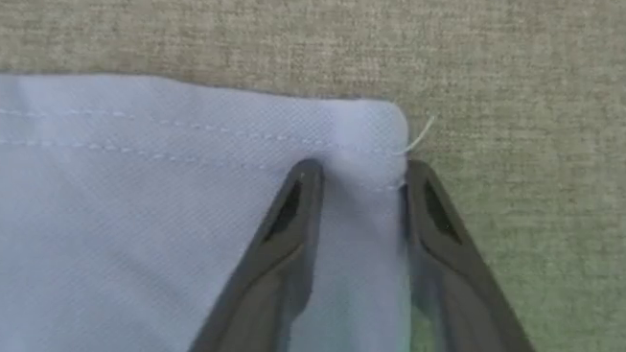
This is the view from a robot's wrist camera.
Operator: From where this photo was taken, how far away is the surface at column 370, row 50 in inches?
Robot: 4.6
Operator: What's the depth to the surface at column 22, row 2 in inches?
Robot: 4.7
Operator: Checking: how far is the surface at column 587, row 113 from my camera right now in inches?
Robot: 4.5
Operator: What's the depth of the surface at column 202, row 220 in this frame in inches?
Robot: 4.5
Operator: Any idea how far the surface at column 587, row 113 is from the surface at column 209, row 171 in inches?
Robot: 3.8
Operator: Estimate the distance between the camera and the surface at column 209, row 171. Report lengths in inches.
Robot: 4.5
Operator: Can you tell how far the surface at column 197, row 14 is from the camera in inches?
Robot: 4.6
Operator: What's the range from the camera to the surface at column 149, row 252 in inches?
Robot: 4.5
